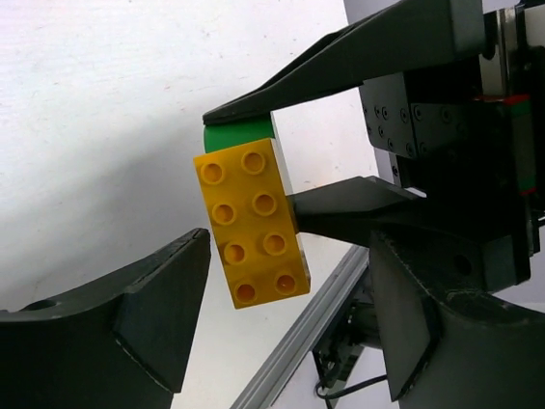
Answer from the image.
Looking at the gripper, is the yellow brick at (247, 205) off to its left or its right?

left

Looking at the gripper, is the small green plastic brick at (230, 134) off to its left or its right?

left

